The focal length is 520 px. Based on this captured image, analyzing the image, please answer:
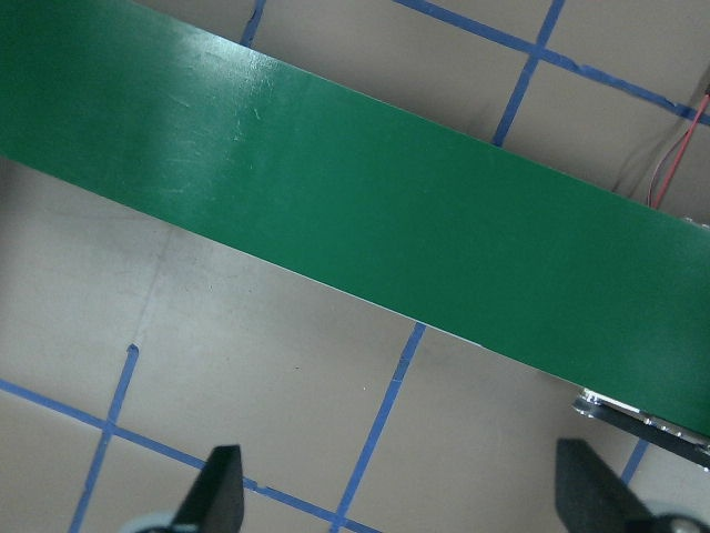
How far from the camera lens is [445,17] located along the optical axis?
0.451 m

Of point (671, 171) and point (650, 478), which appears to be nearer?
point (671, 171)

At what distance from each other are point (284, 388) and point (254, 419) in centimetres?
4.4

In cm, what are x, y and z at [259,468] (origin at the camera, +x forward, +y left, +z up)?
(51.2, 9.7, -20.0)

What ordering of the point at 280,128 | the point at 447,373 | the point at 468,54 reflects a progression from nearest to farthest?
the point at 280,128 < the point at 468,54 < the point at 447,373

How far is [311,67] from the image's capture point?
1.518 feet

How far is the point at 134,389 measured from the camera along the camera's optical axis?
1.671 feet

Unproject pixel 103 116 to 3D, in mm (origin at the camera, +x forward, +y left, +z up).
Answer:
(409, 201, 119)

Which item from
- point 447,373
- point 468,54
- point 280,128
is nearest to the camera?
point 280,128

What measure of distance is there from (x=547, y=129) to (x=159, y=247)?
1.224 ft

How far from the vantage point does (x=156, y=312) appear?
499mm

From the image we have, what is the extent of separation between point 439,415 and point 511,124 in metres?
0.278

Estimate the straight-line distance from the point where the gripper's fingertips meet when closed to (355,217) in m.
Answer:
0.263

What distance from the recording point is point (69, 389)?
0.513m

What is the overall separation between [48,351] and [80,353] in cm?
3.3

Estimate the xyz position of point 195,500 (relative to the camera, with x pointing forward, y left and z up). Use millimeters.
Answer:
(115, 36, -52)

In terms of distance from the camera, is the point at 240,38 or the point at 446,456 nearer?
the point at 240,38

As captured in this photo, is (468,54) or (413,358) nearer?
(468,54)

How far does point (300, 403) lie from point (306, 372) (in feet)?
0.105

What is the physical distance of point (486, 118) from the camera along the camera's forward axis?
46.0 cm

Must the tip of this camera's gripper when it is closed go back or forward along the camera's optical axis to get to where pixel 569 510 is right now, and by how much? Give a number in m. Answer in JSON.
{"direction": "back", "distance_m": 0.025}

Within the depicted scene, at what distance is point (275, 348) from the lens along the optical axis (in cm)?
49.6

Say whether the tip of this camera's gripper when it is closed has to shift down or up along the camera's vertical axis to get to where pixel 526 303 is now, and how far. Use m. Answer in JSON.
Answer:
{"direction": "up", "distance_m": 0.029}

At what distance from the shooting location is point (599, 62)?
449 millimetres

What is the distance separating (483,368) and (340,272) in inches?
7.02

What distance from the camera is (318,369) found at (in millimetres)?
496

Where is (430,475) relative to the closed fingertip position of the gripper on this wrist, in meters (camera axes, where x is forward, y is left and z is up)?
(0.342, -0.060, -0.146)
